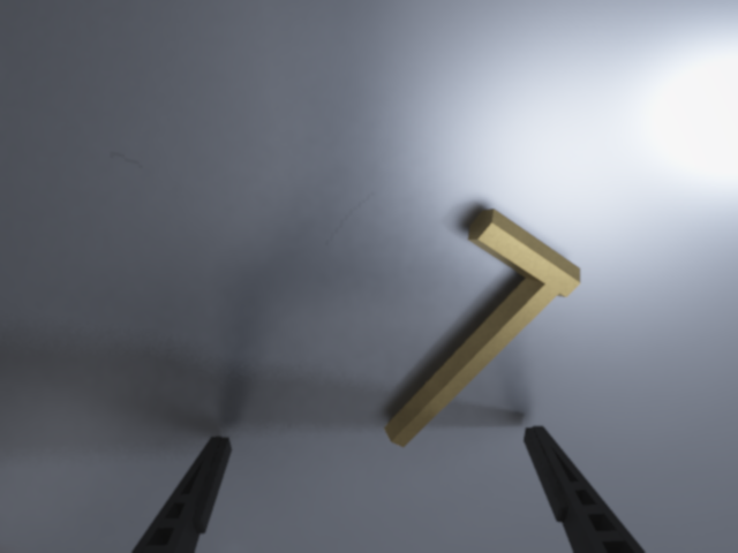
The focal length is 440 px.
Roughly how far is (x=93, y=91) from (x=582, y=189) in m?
0.101

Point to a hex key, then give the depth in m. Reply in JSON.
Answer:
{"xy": [498, 324], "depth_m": 0.104}

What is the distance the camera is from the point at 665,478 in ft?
0.471

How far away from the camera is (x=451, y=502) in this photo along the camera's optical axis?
0.147 m

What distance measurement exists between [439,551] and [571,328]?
0.103 m

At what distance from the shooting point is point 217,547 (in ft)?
0.515

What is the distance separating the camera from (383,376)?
0.120m

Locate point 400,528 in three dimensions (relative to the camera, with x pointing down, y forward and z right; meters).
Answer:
(0.088, 0.154, 0.011)

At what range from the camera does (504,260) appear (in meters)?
0.097

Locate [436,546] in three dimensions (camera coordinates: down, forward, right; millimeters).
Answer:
(98, 160, 24)

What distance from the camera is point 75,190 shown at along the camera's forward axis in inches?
3.67

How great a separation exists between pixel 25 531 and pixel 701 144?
0.227 m

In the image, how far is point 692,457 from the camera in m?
0.139

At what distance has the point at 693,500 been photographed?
15.0 cm

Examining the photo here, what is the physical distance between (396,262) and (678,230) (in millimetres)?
65
